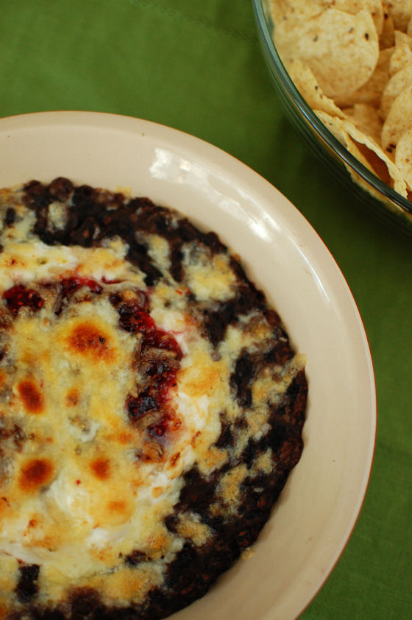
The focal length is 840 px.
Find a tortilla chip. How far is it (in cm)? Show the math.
Position in the image: (334, 49)
Endpoints: (274, 34), (377, 59)
Apparent size = √((377 − 274)² + (59 − 34)²) = 106 px
Physical size ≈ 5.8 cm
Distance = focal length × physical size / apparent size = 840 × 5.8 / 106 = 46.0 cm
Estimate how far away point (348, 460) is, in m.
0.41
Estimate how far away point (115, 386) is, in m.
0.39
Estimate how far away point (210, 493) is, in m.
0.40
